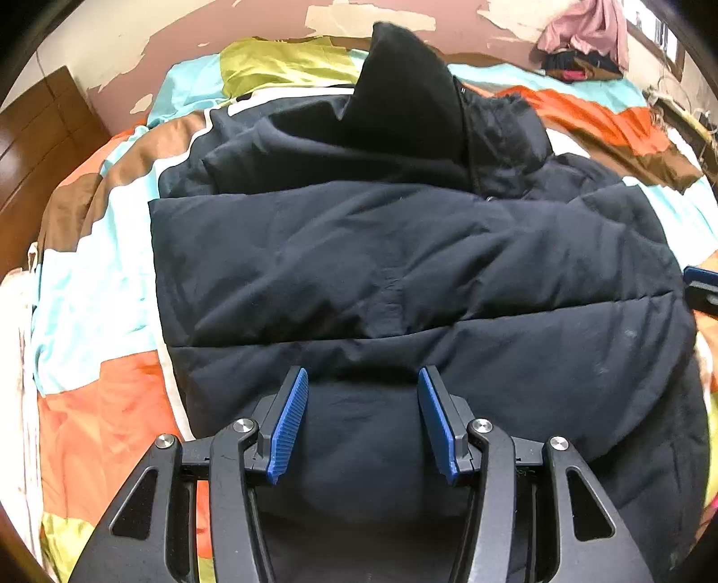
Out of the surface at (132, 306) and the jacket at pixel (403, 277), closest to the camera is the jacket at pixel (403, 277).
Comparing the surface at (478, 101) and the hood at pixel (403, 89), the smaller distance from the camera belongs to the hood at pixel (403, 89).
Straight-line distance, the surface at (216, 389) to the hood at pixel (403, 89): 21.2 cm.
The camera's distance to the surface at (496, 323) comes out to 11.9 cm.
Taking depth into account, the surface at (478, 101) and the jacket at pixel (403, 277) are 19.0 cm apart.
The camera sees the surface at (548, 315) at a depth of 11.7 cm.
